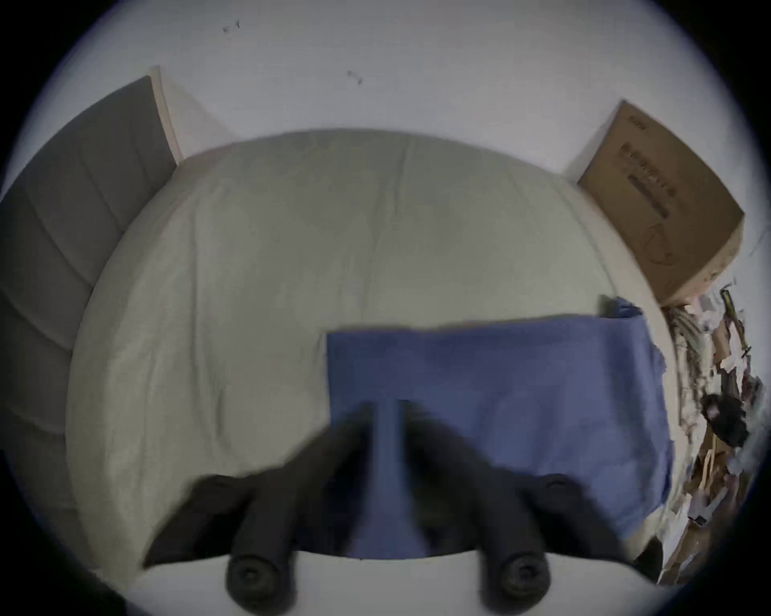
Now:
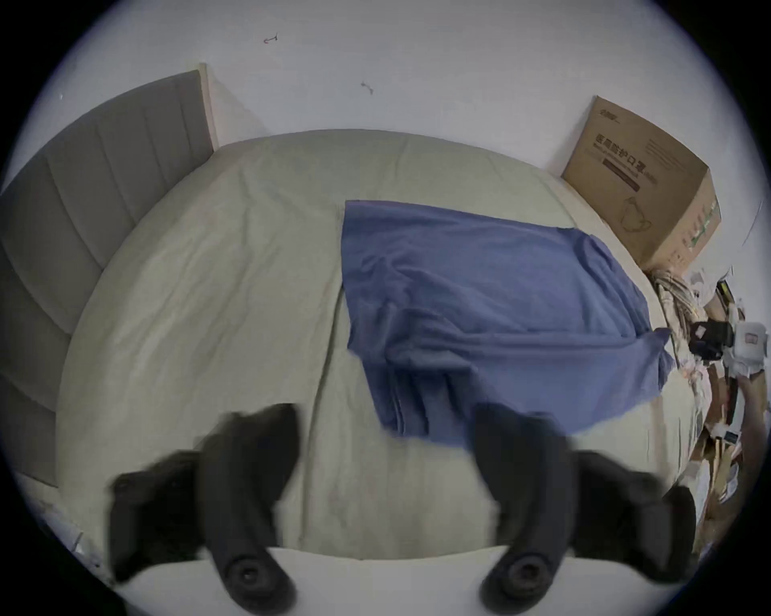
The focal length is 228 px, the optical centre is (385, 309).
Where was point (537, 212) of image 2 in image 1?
[572, 266]
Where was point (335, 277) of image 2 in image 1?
hidden
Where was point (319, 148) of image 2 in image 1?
[286, 168]
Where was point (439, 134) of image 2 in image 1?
[444, 133]
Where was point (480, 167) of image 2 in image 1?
[502, 190]
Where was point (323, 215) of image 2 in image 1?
[291, 342]
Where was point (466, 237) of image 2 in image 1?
[500, 361]
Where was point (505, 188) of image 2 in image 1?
[535, 227]
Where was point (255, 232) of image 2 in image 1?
[203, 373]
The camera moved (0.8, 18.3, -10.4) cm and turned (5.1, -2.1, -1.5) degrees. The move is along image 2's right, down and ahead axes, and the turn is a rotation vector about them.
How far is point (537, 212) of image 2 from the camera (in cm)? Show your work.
Match in image 1: (572, 266)
Lens distortion: too large to triangulate
Estimated depth ≈ 42.0 cm
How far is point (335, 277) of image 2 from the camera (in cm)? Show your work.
Match in image 1: hidden, so can't triangulate
Estimated depth ≈ 24.1 cm
